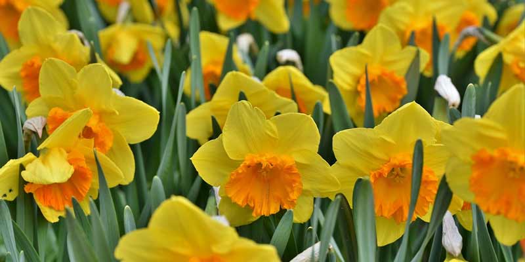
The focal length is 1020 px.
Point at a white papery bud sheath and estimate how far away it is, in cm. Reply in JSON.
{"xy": [447, 90], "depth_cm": 71.6}
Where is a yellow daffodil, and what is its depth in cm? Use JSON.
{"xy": [264, 165], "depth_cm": 62.0}
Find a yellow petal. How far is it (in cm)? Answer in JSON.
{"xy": [247, 131], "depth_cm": 62.5}
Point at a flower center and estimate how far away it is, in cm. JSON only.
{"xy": [265, 183], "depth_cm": 63.0}
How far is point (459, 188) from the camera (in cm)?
57.2
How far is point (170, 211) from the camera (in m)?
0.527
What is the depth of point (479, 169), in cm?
56.6
